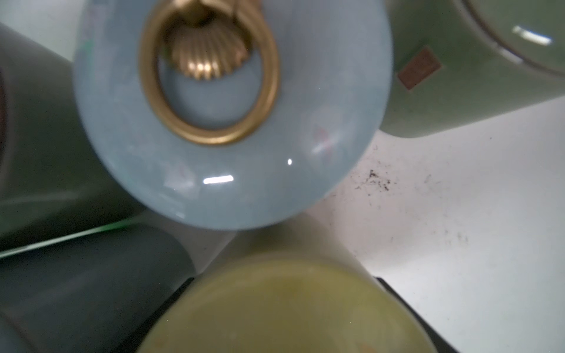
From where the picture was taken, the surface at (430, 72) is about 3 inches away.
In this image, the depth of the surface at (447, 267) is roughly 5 inches.
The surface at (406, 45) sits 3 inches from the camera.
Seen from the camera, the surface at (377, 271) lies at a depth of 5 inches.
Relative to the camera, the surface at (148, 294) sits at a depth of 4 inches.
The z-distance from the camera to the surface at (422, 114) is 4 inches.
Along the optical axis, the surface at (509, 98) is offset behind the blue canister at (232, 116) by 1 inch.
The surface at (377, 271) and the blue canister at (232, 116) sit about 5 inches from each other.
